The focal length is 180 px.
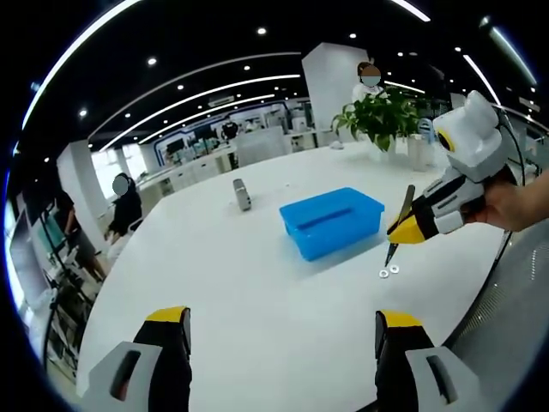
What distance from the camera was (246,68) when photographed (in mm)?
2575

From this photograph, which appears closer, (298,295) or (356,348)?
(356,348)

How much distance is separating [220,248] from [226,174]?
28.71 inches

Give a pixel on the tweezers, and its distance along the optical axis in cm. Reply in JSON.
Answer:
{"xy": [407, 200], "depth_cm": 17.8}

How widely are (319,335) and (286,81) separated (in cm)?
562.7

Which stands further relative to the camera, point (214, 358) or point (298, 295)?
point (298, 295)

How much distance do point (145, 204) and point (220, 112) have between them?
339.7cm

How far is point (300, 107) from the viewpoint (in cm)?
457.1

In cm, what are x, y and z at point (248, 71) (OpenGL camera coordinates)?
(-82.5, 337.3, -296.7)

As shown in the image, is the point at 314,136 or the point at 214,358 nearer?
the point at 214,358

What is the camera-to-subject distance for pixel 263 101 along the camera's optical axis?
4.361 meters

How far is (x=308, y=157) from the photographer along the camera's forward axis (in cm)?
93.8

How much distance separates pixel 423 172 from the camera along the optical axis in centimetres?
52.7

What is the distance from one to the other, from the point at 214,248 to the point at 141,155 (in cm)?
614.3

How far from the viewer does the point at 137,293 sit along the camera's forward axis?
0.285m

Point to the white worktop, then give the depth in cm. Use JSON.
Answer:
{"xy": [232, 282], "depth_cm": 28.4}

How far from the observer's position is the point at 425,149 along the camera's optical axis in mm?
493

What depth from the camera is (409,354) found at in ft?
0.156

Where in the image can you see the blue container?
[333,221]

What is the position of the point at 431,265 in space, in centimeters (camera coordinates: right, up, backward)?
(23.3, -6.8, -21.4)

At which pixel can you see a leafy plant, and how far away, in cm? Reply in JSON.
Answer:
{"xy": [382, 116], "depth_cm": 50.2}
